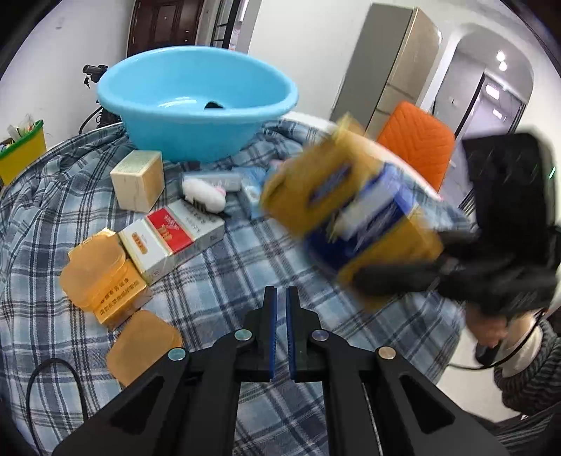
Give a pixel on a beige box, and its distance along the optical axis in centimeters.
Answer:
[139,184], 17.6 centimeters

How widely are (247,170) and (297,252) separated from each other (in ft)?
0.403

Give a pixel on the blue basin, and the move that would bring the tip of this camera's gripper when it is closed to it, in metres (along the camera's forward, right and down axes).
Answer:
(196,102), offset (0.218, -0.168, -0.307)

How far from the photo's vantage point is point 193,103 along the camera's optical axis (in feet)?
1.129

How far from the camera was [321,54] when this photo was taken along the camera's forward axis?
125.0 centimetres

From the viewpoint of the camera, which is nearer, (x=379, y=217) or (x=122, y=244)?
(x=379, y=217)

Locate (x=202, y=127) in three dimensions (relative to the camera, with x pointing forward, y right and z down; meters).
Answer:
(0.198, -0.084, -0.118)

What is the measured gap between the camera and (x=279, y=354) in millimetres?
148

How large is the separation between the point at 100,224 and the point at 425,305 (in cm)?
37.6

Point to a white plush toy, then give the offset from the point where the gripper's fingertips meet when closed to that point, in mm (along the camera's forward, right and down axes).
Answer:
[203, 193], offset (47, -67, -73)

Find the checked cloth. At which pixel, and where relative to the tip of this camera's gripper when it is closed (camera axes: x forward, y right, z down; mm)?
(217, 281), offset (47, -54, 3)

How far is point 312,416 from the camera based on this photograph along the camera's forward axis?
0.387 feet

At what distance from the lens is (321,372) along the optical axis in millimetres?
66

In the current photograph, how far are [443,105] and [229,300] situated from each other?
3670 millimetres

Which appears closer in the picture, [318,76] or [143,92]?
[143,92]

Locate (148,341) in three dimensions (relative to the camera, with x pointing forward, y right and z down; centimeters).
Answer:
(11.3, -8.9, 7.1)

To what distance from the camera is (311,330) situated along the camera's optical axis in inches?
3.29

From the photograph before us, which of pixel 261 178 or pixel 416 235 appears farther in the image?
pixel 261 178

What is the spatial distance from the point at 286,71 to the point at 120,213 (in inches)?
65.81

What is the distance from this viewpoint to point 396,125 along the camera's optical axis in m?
0.785

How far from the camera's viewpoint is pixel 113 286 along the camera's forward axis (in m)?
0.124
